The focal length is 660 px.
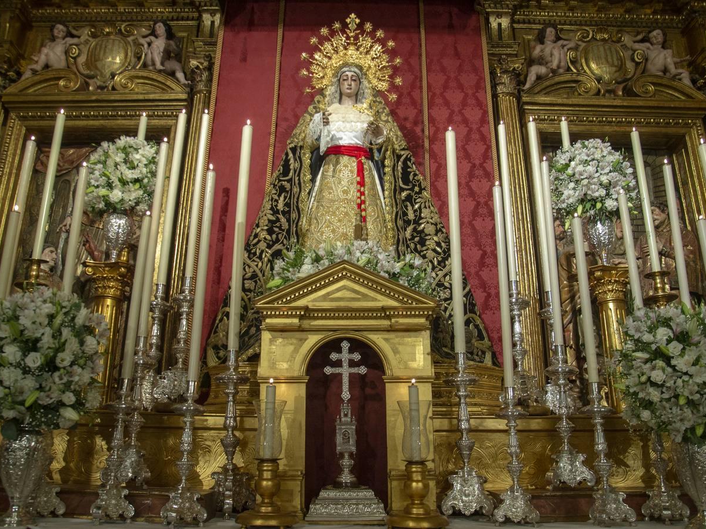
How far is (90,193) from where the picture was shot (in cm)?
449

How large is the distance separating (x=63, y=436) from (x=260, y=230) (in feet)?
6.04

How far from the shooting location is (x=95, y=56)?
5.89 metres

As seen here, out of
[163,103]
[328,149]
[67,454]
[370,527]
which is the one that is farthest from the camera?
[163,103]

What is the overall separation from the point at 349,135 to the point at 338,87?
495 mm

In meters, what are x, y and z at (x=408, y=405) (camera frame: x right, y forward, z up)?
(0.23, 2.78, -0.59)

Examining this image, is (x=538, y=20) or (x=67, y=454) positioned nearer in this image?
(x=67, y=454)

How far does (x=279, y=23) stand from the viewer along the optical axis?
6.08 m

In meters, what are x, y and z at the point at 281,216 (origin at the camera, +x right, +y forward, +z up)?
(-0.51, 4.65, 0.34)

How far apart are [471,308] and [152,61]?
12.0ft

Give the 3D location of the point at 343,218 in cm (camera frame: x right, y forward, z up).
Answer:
(-6, 447, 31)

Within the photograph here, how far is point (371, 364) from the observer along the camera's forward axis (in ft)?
11.0

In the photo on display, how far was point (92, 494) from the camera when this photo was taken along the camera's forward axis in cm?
299

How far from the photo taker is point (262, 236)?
457 centimetres

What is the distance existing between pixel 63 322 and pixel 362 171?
2373 millimetres

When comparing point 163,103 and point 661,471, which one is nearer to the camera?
point 661,471

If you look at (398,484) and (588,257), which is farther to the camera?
(588,257)

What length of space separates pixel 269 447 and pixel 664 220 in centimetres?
420

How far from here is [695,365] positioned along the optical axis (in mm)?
2717

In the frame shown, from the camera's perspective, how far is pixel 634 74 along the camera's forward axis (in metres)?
5.91

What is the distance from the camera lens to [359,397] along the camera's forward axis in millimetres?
3296

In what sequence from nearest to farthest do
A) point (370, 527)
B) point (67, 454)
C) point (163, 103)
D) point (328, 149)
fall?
1. point (370, 527)
2. point (67, 454)
3. point (328, 149)
4. point (163, 103)

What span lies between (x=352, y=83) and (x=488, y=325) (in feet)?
6.96
